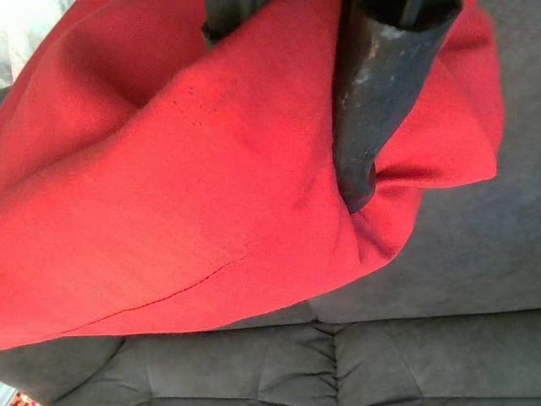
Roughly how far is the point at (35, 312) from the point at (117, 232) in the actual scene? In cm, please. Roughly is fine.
Around 5 centimeters.
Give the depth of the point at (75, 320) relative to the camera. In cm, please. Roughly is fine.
Its depth is about 10 centimeters.
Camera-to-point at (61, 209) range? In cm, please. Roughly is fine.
About 7 centimeters from the camera.
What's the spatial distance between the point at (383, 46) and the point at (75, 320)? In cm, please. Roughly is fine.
I get 11 centimeters.
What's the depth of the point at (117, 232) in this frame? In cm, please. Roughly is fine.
About 7 centimeters.
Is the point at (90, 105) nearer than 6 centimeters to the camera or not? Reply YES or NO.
NO
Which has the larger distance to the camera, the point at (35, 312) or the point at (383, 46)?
The point at (35, 312) is deeper.
